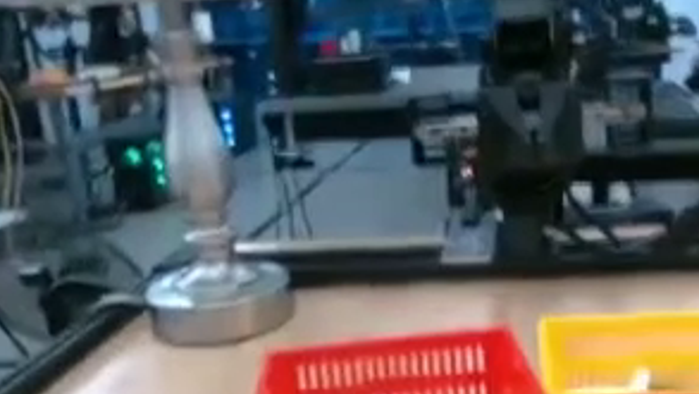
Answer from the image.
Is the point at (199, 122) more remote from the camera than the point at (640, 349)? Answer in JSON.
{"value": true}

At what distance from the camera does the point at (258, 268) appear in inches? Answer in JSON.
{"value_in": 27.9}

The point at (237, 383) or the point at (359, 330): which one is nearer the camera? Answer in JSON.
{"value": "point at (237, 383)"}

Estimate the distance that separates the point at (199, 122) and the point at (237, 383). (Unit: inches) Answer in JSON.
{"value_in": 9.1}

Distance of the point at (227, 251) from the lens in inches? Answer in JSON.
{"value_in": 27.6}

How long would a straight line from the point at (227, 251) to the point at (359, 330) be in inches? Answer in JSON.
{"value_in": 5.5}

